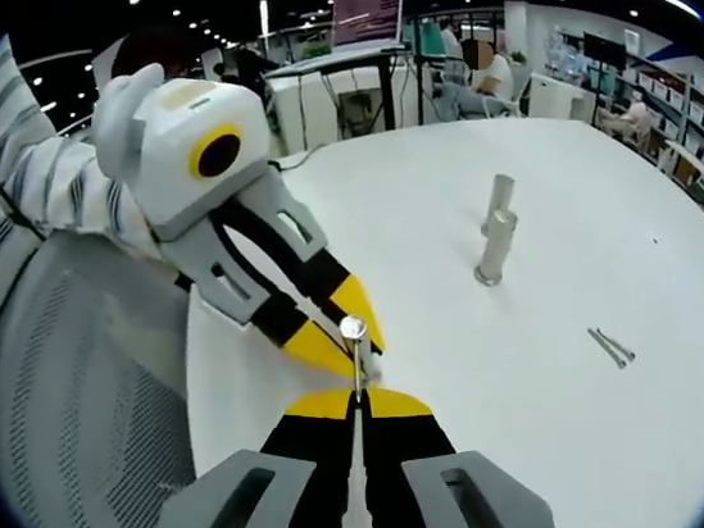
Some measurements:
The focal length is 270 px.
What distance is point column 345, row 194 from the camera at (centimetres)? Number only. 34.3
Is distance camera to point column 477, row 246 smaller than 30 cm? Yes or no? Yes
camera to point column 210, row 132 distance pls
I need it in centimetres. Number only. 8.6
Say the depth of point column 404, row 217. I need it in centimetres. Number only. 29.1
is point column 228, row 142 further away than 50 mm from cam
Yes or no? Yes
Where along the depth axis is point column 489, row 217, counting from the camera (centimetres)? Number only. 24.5
